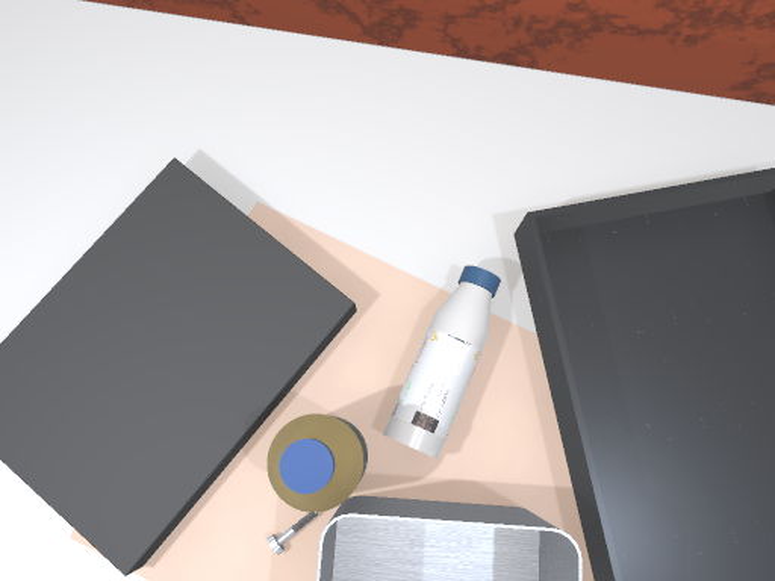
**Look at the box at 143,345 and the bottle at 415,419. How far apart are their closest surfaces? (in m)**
approx. 0.057 m

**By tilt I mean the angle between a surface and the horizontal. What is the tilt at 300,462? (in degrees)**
approx. 0 deg

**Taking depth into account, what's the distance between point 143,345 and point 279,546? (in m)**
approx. 0.177 m

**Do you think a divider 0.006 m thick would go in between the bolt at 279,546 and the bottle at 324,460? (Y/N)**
Y

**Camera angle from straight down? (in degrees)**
approx. 12 deg

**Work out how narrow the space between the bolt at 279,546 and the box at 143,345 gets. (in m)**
approx. 0.058 m

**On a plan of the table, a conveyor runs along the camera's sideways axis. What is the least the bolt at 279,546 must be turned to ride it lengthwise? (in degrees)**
approx. 38 deg

